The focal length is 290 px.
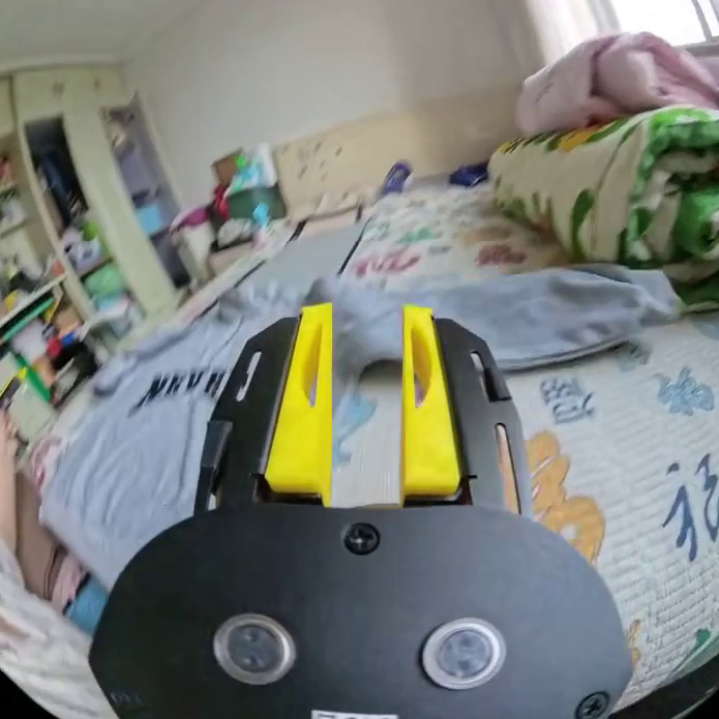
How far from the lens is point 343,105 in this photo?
71.39 inches

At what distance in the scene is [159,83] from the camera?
1731mm

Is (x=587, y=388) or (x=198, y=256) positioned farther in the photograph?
(x=198, y=256)

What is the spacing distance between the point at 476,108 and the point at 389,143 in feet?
2.56

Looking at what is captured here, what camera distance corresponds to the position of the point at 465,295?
0.58 meters

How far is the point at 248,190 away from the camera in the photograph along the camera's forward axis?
6.778 ft

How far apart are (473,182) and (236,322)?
67.08 inches

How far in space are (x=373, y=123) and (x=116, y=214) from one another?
2.66 m

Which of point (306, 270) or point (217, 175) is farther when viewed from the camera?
point (217, 175)

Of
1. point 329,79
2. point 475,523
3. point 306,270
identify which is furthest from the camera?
point 329,79

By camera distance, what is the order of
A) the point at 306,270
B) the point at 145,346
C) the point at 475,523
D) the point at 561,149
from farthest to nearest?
the point at 306,270, the point at 145,346, the point at 561,149, the point at 475,523

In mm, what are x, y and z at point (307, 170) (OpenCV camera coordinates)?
(-465, -1624, 2173)

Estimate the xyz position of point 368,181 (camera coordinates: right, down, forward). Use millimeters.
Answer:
(74, -1460, 2127)

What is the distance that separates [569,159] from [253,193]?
2351 millimetres

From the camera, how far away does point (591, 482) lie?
25.0 centimetres

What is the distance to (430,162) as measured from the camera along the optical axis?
1947mm

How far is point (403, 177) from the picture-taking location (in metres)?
1.98

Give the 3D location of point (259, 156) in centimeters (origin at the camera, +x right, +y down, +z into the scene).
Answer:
(-92.5, -177.5, 211.8)

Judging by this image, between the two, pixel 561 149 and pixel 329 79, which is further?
pixel 329 79

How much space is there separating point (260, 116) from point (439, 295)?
2.65 m

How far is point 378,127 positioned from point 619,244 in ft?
7.50

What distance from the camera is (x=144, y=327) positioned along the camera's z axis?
253.0 centimetres

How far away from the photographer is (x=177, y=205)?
258.6cm
